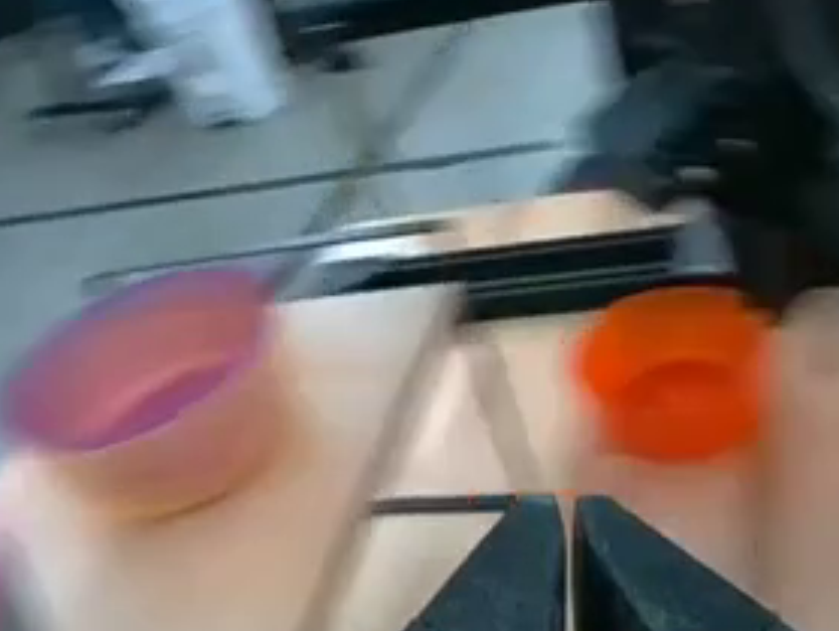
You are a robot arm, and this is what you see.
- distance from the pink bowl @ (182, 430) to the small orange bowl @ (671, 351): 35.3cm.
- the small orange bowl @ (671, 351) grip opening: 11.0cm.
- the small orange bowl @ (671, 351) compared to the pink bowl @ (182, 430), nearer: The pink bowl.
